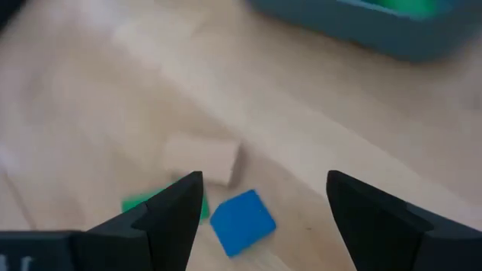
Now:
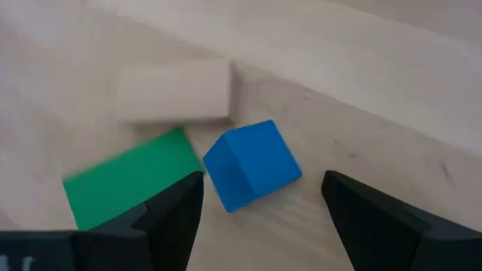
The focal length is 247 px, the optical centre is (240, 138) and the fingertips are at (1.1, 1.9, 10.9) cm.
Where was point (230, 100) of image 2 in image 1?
[233, 171]
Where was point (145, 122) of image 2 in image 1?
[179, 173]
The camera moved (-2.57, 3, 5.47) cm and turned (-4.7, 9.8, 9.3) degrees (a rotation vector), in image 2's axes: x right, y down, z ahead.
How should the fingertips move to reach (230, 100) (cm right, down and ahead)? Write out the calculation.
Same point in image 1: (233, 171)
Lens distortion: small
Without the rotation = (233, 171) rotated by (4.7, -9.8, -9.3) degrees = (194, 155)
Parallax in y = 155 - 100 = 55 px
Pixels from centre = 155 - 138 = 17 px
Depth = (focal length · move down - pixels from centre · move ahead) / parallax = (247 · 3 - 17 · 5.47) / 55 = (741 - 92.99) / 55 = 648.01 / 55 = 11.8 cm
Right of the camera = (x - centre x) · depth / focal length = (230 - 240) · 11.8 / 247 = -0.5 cm
Down from the camera = (y - centre y) · depth / focal length = (100 - 138) · 11.8 / 247 = -1.8 cm
From the fingertips = (right, down, depth) - fingertips = (-0.5, -1.8, 11.8) - (1.1, 1.9, 10.9) = (-1.6, -3.7, 0.9) cm
Is that point where the fingertips would close? no
